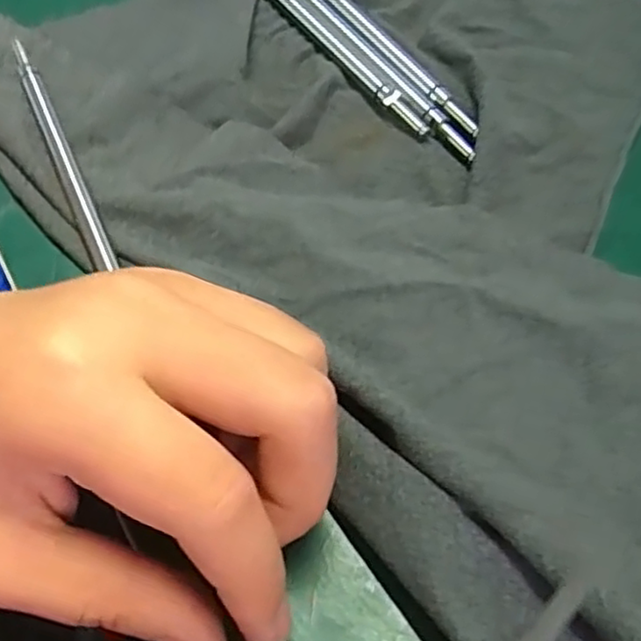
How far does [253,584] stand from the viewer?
130mm

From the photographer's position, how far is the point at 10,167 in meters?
0.235

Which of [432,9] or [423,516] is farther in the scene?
[432,9]

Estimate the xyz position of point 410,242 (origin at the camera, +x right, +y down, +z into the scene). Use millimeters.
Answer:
(28, -24, 212)

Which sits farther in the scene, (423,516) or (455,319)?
(455,319)

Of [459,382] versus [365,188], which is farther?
[365,188]

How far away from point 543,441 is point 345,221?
9.2 cm

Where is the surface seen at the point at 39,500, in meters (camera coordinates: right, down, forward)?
(-0.059, 0.038, 0.139)

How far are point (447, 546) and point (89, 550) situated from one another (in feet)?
0.261

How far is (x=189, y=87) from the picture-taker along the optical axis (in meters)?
0.253

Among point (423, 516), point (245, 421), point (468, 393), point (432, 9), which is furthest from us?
point (432, 9)

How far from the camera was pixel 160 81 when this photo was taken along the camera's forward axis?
0.257 m

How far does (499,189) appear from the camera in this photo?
0.228m

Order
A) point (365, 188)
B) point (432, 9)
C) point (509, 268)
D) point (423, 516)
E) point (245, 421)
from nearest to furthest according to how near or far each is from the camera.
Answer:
point (245, 421), point (423, 516), point (509, 268), point (365, 188), point (432, 9)

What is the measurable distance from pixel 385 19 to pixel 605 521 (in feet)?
0.697

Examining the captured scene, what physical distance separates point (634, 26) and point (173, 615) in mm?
273

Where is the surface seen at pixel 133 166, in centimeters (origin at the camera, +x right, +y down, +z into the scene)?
(-6.7, -5.5, 23.8)

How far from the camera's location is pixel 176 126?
249mm

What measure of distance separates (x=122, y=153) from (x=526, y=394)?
16.5 cm

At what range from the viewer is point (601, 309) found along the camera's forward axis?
7.85 inches

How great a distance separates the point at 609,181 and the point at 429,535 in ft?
0.477

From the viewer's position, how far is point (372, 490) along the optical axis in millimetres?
160

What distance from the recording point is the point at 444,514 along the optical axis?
0.505ft
